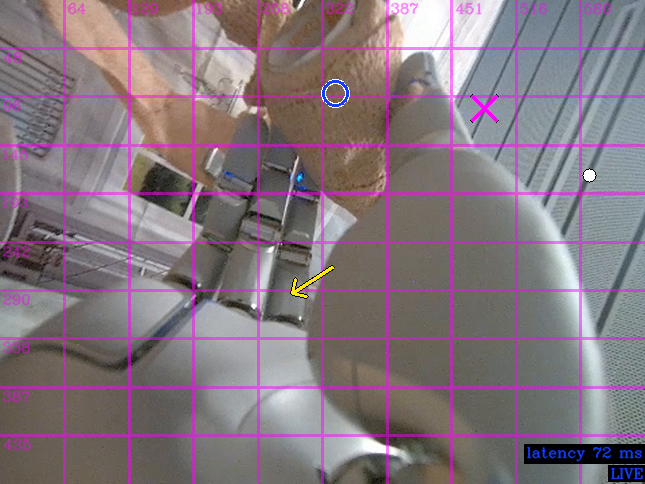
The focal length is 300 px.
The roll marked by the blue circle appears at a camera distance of 0.3 feet.
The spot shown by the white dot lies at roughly 4.0 feet from the camera.
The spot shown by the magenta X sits 5.7 feet from the camera.
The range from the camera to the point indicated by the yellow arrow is 0.4 feet.
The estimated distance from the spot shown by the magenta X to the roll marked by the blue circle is 6.5 feet.
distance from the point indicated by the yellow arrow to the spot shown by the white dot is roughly 5.0 feet
